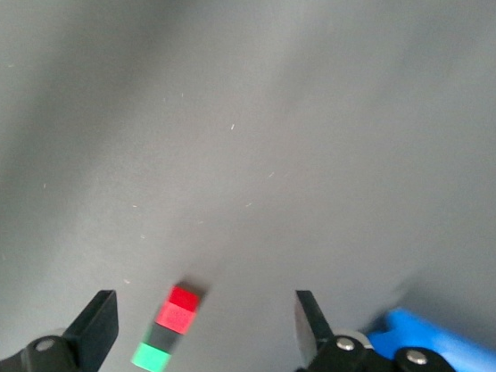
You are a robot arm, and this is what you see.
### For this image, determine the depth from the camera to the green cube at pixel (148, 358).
16.7 inches.

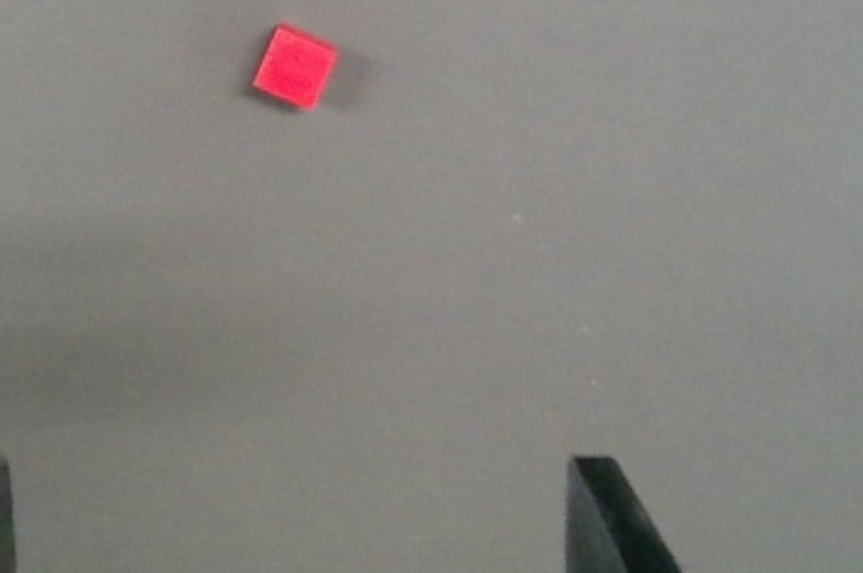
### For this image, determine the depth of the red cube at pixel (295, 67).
21.1 inches.

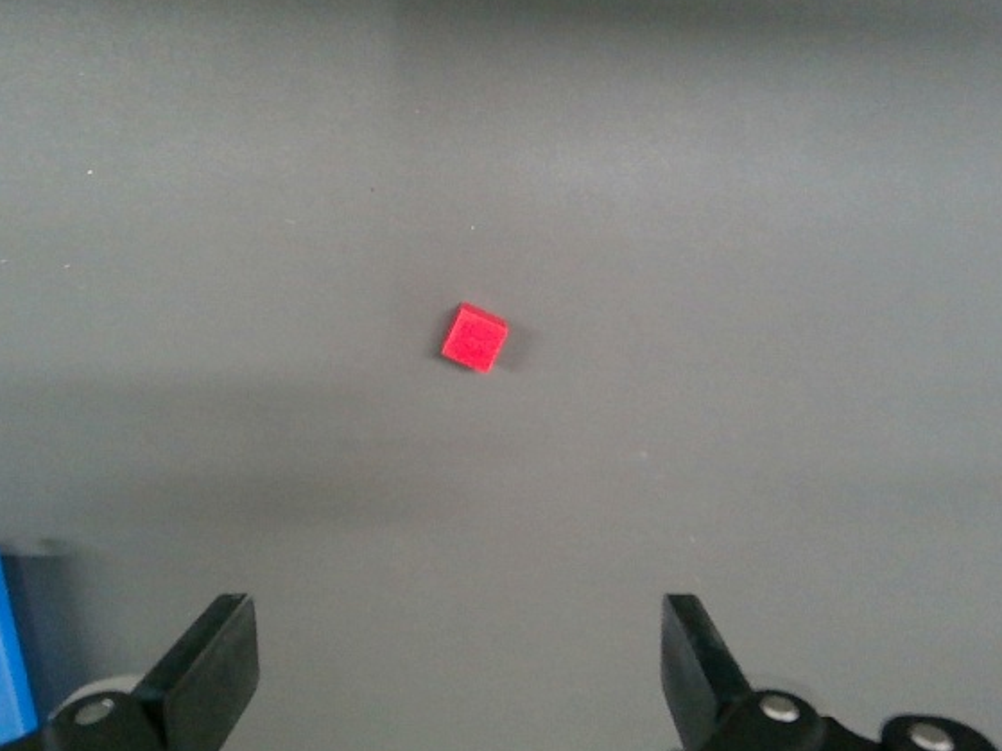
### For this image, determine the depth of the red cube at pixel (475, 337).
19.5 inches.

